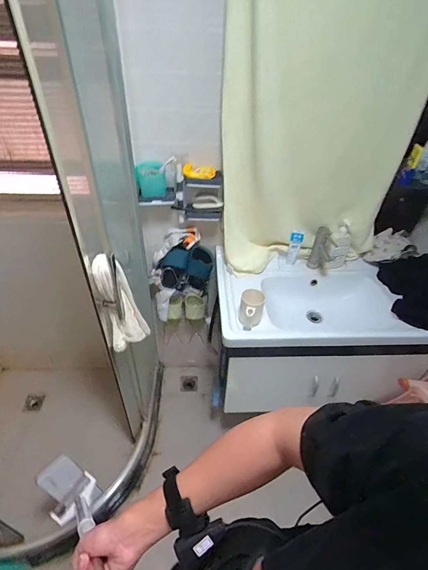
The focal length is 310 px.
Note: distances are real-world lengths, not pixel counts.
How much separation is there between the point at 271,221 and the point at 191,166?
0.37 meters

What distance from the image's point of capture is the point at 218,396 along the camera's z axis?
1356 mm

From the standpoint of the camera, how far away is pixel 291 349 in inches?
41.03

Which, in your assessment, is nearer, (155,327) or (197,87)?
(197,87)

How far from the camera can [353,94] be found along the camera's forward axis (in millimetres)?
931

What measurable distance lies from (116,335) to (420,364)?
3.295ft

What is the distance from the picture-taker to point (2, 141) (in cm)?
142.9

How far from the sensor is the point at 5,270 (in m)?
1.48

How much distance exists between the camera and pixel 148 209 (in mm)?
1164

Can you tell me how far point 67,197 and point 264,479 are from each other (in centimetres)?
65.8

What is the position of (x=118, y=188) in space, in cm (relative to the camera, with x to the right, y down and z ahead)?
(-33.0, -33.5, 108.7)

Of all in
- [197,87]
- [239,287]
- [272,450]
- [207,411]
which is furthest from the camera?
[207,411]

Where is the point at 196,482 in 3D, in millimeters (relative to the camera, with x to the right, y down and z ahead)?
(-23, 259, 411)

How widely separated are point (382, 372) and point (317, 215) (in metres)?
0.64

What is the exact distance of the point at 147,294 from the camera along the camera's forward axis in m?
1.42

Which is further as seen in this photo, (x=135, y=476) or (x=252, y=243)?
(x=135, y=476)

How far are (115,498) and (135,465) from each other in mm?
143

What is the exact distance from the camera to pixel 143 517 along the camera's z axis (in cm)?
41.5

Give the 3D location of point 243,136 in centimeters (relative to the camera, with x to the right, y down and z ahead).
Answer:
(9.5, -48.2, 101.8)

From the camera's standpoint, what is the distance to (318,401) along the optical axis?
1230mm

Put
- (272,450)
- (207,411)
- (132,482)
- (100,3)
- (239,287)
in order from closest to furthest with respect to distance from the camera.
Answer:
(272,450) → (100,3) → (239,287) → (132,482) → (207,411)

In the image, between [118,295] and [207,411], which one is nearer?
[118,295]

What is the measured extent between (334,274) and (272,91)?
683 millimetres
